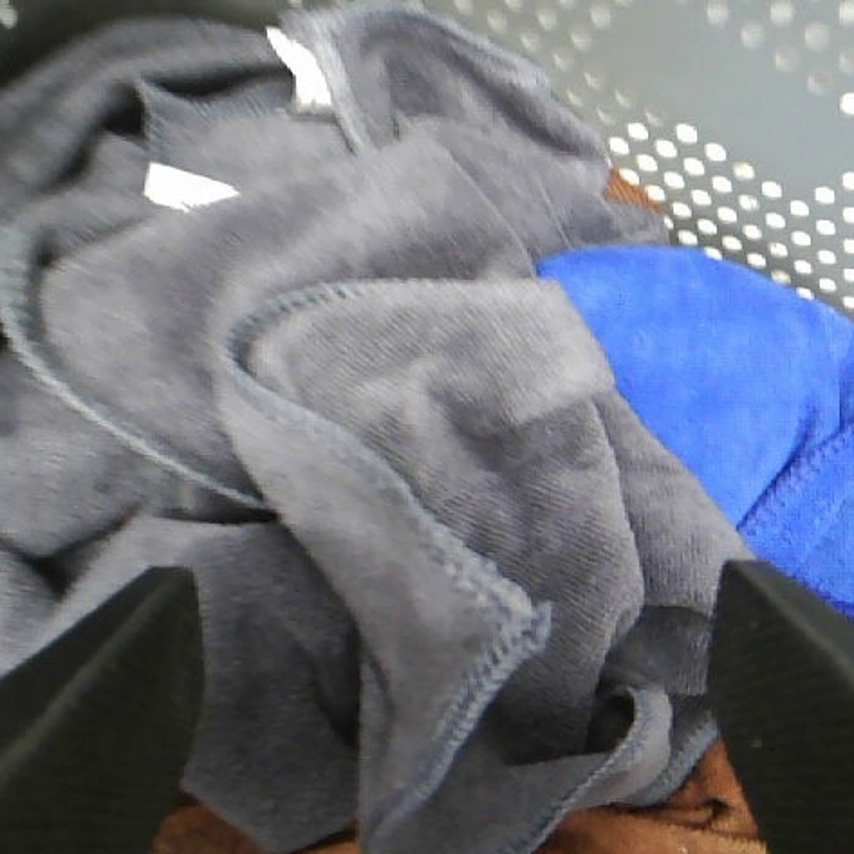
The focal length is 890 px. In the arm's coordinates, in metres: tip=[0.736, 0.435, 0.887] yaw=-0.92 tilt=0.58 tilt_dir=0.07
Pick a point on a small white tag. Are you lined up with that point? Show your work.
Small white tag: at (172, 188)
Spot straight below the gripper: (419, 613)
Error right in the image ≈ -0.034 m
Error up in the image ≈ 0.087 m
Image right, in the arm's axes = (cos(yaw), sin(yaw)) = (cos(-0.92), sin(-0.92)) = (0.606, -0.796)
Image up, in the arm's axes = (-sin(yaw), cos(yaw)) = (0.796, 0.606)
Move = error right · image right + error up · image up = -0.034 · (0.606, -0.796) + 0.087 · (0.796, 0.606) = (0.049, 0.080) m
New position = tip + move = (0.736, 0.435) + (0.049, 0.080) = (0.785, 0.515) m
Distance to move = √(0.049² + 0.080²) = 0.094 m
Lined up (within 0.02 m)? 0.094 ≥ 0.02, so no
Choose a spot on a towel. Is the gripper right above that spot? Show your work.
Towel: at (753, 380)
Spot straight below the gripper: (419, 613)
Error right in the image ≈ 0.122 m
Error up in the image ≈ 0.051 m
Image right, in the arm's axes = (cos(yaw), sin(yaw)) = (cos(-0.92), sin(-0.92)) = (0.606, -0.796)
Image up, in the arm's axes = (-sin(yaw), cos(yaw)) = (0.796, 0.606)
Move = error right · image right + error up · image up = 0.122 · (0.606, -0.796) + 0.051 · (0.796, 0.606) = (0.115, -0.066) m
New position = tip + move = (0.736, 0.435) + (0.115, -0.066) = (0.851, 0.369) m
Distance to move = √(0.115² + (-0.066)²) = 0.133 m
Lined up (within 0.02 m)? 0.133 ≥ 0.02, so no
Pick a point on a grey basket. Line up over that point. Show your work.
Grey basket: at (838, 145)
Spot straight below the gripper: (419, 613)
Error right in the image ≈ 0.125 m
Error up in the image ≈ 0.108 m
Image right, in the arm's axes = (cos(yaw), sin(yaw)) = (cos(-0.92), sin(-0.92)) = (0.606, -0.796)
Image up, in the arm's axes = (-sin(yaw), cos(yaw)) = (0.796, 0.606)
Move = error right · image right + error up · image up = 0.125 · (0.606, -0.796) + 0.108 · (0.796, 0.606) = (0.162, -0.034) m
New position = tip + move = (0.736, 0.435) + (0.162, -0.034) = (0.898, 0.401) m
Distance to move = √(0.162² + (-0.034)²) = 0.166 m
Lined up before the move (within 0.02 m)? 0.166 ≥ 0.02, so no
